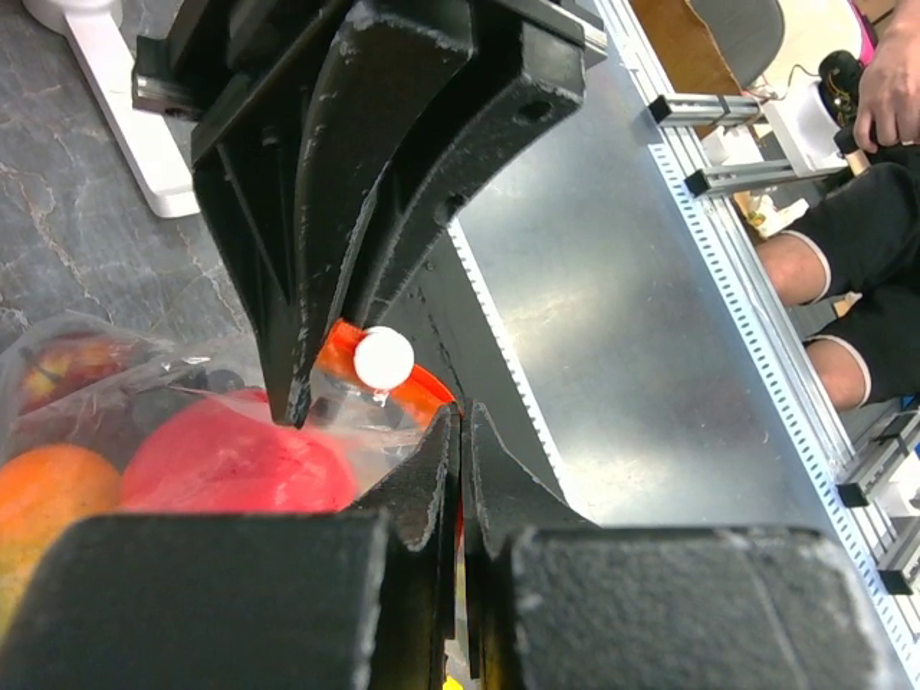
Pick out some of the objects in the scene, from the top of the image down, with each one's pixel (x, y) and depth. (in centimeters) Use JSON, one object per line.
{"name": "cardboard box", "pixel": [683, 43], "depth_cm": 113.1}
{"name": "white plastic stand", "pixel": [801, 124], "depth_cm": 85.4}
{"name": "white plastic stand", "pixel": [150, 150], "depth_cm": 37.3}

